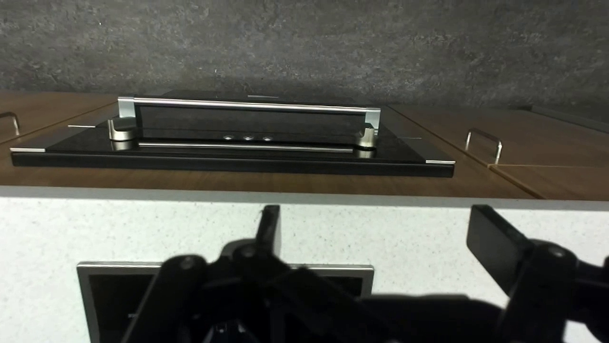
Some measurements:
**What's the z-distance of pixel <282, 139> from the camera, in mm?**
around 549 millimetres

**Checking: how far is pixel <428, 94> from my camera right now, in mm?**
around 1118 millimetres

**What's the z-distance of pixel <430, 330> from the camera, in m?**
around 0.084 metres

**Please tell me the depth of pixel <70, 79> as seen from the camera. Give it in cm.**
around 108.7 centimetres

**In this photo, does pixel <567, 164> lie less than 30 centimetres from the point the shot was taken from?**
no

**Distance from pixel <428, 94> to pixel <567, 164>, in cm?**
around 61.3 centimetres

